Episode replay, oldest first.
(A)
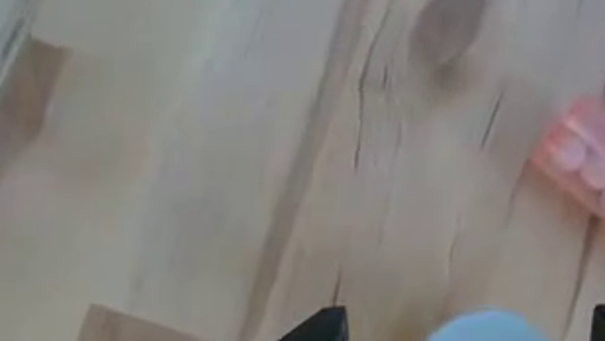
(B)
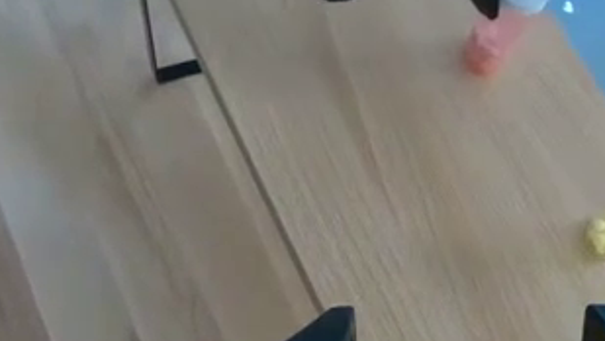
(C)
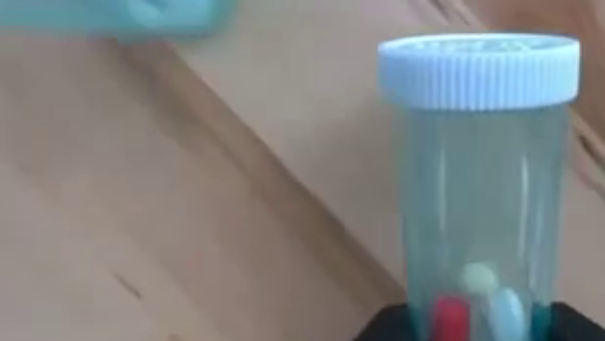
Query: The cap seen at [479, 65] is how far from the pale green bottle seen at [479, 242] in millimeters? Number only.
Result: 26
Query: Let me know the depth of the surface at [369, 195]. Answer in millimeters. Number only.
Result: 115
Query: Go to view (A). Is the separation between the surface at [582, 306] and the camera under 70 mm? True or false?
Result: false
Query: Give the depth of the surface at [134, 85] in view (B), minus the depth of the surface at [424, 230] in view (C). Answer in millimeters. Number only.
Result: 378
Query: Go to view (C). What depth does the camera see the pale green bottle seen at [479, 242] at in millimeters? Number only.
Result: 90
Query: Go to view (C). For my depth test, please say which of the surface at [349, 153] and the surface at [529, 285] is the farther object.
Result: surface at [349, 153]
